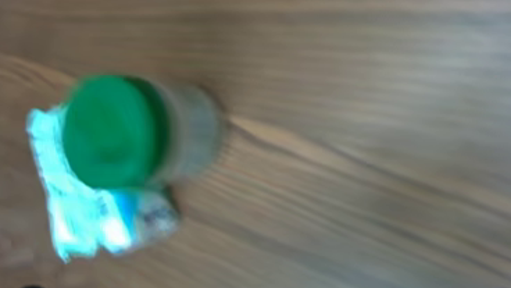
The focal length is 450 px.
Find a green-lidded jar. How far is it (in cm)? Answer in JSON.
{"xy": [143, 124], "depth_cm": 23.7}
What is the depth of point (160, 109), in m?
0.247
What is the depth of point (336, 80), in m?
0.281
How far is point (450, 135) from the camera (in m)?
0.255
